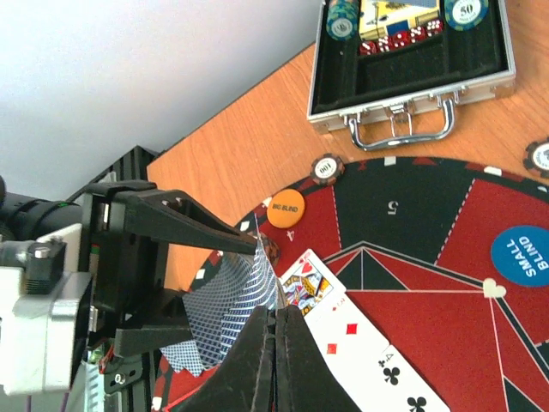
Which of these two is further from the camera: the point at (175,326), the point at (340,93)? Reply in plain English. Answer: That would be the point at (340,93).
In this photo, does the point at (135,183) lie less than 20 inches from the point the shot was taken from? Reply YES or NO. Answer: YES
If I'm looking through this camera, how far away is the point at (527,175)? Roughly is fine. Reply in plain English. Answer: The point at (527,175) sits about 11 inches away.
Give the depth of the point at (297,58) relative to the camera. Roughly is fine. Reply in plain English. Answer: Somewhere near 20 inches.
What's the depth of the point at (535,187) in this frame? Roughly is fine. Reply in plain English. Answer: The point at (535,187) sits about 11 inches away.
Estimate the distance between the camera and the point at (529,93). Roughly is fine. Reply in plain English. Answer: 12 inches.
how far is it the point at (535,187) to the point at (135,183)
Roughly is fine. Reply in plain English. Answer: Around 12 inches, point to point.
